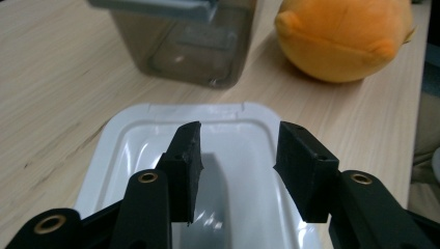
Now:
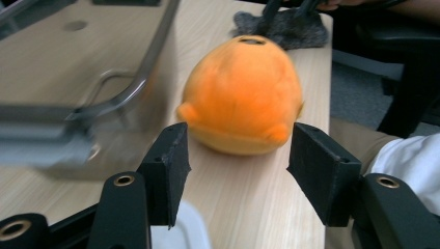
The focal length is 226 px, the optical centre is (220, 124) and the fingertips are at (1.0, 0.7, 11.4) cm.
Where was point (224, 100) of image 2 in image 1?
[335, 4]
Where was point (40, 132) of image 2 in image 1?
out of view
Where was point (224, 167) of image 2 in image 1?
[306, 90]
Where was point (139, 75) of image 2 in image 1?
out of view
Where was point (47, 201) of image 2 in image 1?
[137, 91]
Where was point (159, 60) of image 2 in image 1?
out of view
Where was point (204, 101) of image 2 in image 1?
[311, 7]
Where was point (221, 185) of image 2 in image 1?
[302, 105]
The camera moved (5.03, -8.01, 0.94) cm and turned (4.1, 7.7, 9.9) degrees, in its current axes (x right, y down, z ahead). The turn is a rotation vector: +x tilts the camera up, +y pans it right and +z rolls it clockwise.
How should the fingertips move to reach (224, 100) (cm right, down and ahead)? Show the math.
Same point in image 1: (335, 4)
Lens distortion: small
With the camera's turn undone = (335, 4) rotated by (-4.1, -7.7, -9.9) degrees = (277, 15)
Parallax in y = 15 - 100 = -85 px
Pixels from centre = 15 - 124 = -109 px
Depth = (focal length · move down - pixels from centre · move ahead) / parallax = (226 · (-8.01) - (-109) · 0.94) / (-85) = (-1810.26 - (-102.46)) / (-85) = -1707.8 / (-85) = 20.1 cm
Right of the camera = (x - centre x) · depth / focal length = (224 - 220) · 20.1 / 226 = 0.4 cm
Down from the camera = (y - centre y) · depth / focal length = (100 - 124) · 20.1 / 226 = -2.1 cm
Offset = (right, down, depth) - fingertips = (0.4, -2.1, 20.1) - (1.0, 0.7, 11.4) = (-0.6, -2.8, 8.7) cm
Would closing now pinch that exact spot? no
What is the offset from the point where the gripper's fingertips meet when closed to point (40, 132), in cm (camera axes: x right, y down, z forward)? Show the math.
Same point in image 1: out of view, so can't triangulate
Depth ≈ 14.3 cm
Right of the camera = (x - centre x) · depth / focal length = (40 - 220) · 14.3 / 226 = -11.4 cm
Down from the camera = (y - centre y) · depth / focal length = (132 - 124) · 14.3 / 226 = 0.5 cm
Offset = (right, down, depth) - fingertips = (-11.4, 0.5, 14.3) - (1.0, 0.7, 11.4) = (-12.4, -0.2, 2.9) cm
Would closing now pinch that exact spot? no
